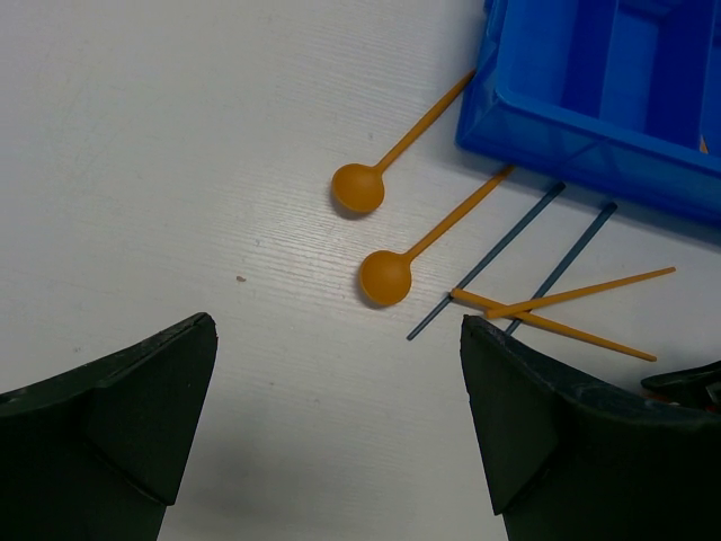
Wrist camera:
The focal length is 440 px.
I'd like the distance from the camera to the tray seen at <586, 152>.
32.0 centimetres
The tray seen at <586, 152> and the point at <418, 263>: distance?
14.6 centimetres
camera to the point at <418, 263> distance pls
34.7 centimetres
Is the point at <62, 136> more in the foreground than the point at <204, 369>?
no
